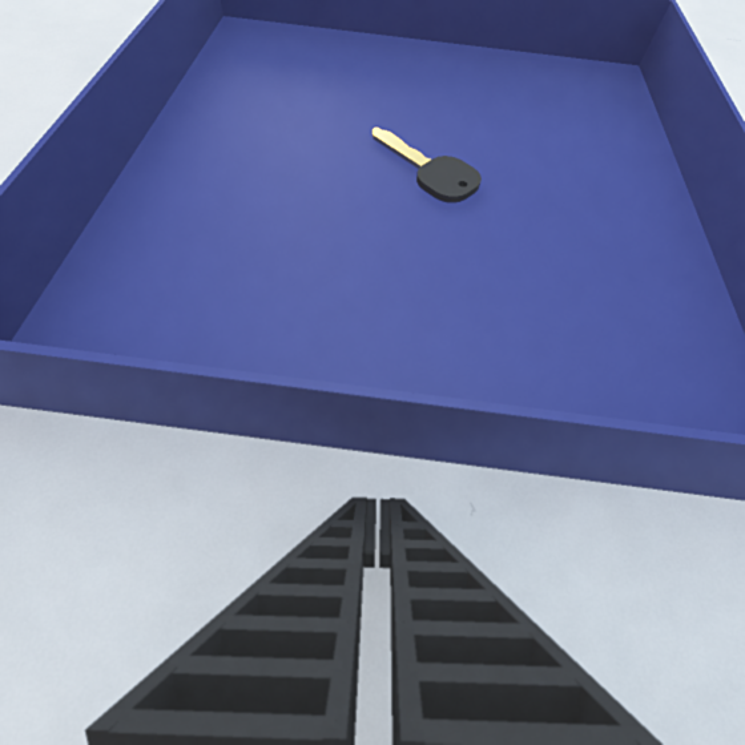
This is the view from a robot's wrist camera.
Q1. What side-to-side motion aligns the claw with the key, in mm?
A1. Right: 22 mm.

Q2. You're looking through the wrist camera. How would you move to aim straight at the tray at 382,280, in mm?
A2. Right: 1 mm and up: 51 mm.

Q3. to reach the point at 659,367 the gripper should move how much each direction in its frame
(in mm)
A3. Right: 90 mm, up: 25 mm and forward: 42 mm.

Q4. gripper-frame offset to the point at 526,160, in mm?
A4. Right: 64 mm, up: 98 mm and forward: 121 mm.

Q5. How far must the fingertips go to be at the point at 212,189, in mm?
A5. Roughly 140 mm.

Q6. how much further forward from the jaw tips to the tray
(in mm)
A6. Roughly 62 mm.

Q7. how far up or down should you move the gripper, in its own frame, to line up on the key, in mm?
A7. Up: 91 mm.

Q8. Please estimate how far the key lies ahead of the gripper tips along its pointing axis. (in mm)
A8. Roughly 104 mm.

